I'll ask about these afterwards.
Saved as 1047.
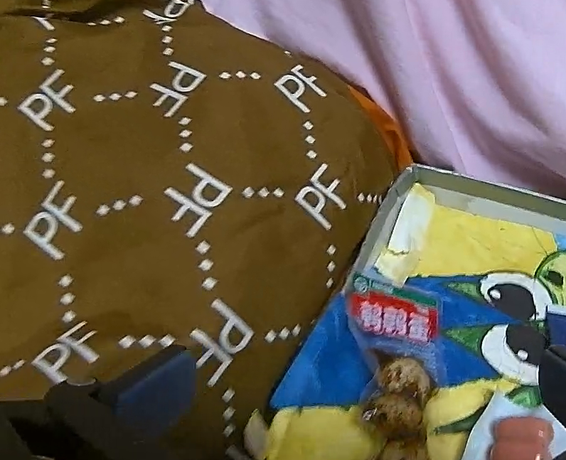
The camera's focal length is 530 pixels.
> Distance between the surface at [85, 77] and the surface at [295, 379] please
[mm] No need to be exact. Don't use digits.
two hundred one millimetres
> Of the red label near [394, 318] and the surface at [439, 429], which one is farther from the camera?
the red label near [394, 318]
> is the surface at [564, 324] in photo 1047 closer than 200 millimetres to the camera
nope
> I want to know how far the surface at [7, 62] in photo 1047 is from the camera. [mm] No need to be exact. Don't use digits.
two hundred sixty-nine millimetres
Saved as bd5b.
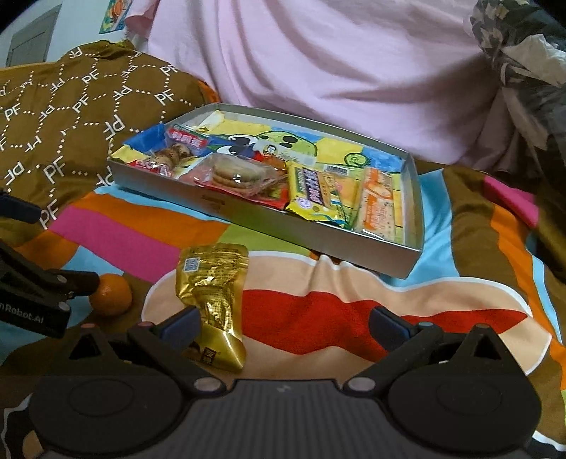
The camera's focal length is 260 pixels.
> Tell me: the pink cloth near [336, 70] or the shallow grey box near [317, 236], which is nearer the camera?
the shallow grey box
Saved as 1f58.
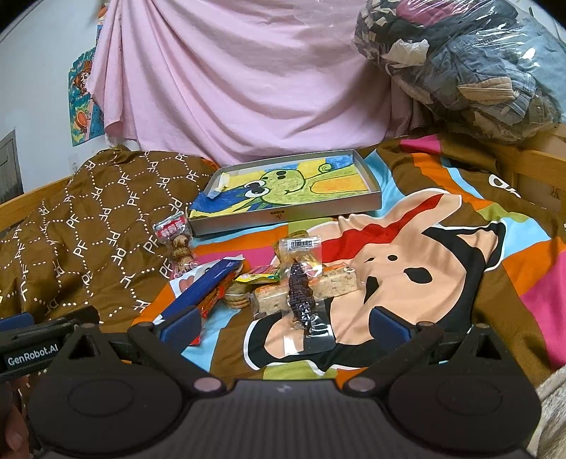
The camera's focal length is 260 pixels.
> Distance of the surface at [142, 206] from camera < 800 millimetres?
yep
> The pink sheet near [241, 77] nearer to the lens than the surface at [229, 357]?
nope
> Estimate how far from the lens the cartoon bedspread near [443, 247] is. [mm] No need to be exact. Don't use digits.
two hundred eighty millimetres
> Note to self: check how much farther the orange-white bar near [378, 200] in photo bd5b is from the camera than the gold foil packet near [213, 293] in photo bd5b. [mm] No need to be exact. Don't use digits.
forty-eight millimetres
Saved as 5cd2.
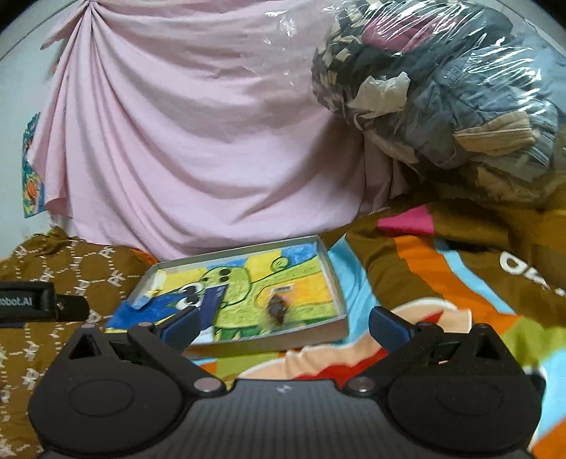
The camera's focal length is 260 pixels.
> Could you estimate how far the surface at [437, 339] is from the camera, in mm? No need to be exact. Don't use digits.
seventy-five millimetres
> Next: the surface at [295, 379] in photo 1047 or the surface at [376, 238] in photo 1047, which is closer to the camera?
the surface at [295, 379] in photo 1047
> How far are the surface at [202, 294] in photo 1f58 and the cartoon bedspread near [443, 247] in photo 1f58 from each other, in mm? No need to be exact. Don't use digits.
three hundred five millimetres
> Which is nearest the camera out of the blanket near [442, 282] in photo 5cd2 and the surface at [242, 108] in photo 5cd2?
the blanket near [442, 282] in photo 5cd2
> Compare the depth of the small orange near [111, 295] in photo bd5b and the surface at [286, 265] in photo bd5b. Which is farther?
the surface at [286, 265] in photo bd5b
